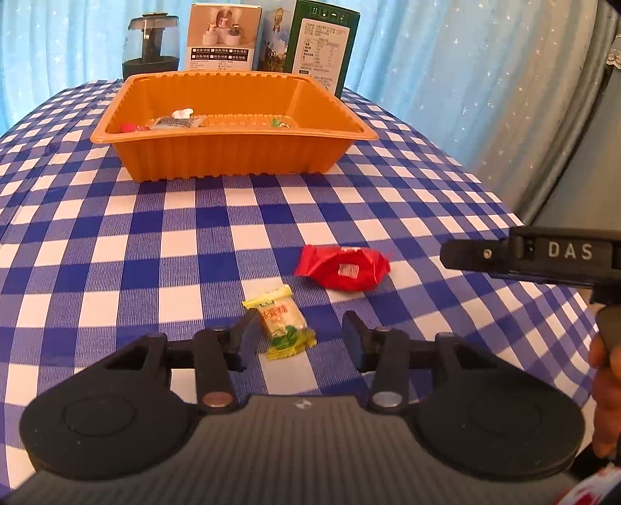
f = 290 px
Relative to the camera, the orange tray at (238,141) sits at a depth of 24 cm.
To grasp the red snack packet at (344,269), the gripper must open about 3 cm.
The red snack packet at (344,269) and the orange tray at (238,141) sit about 15 cm from each other.
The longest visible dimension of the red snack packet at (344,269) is 6 cm.
